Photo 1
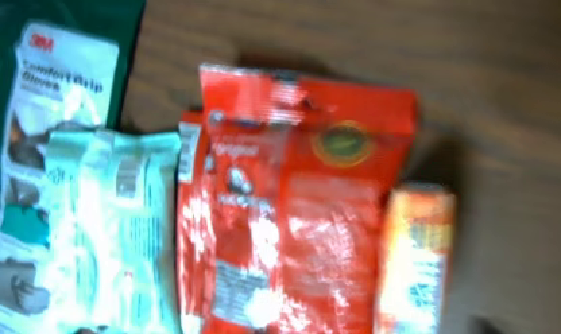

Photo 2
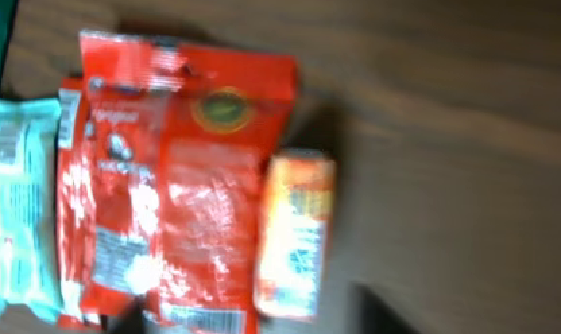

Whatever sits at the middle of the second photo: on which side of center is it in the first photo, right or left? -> right
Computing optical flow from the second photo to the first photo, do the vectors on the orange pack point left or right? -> right
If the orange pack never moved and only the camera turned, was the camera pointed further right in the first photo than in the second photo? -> no
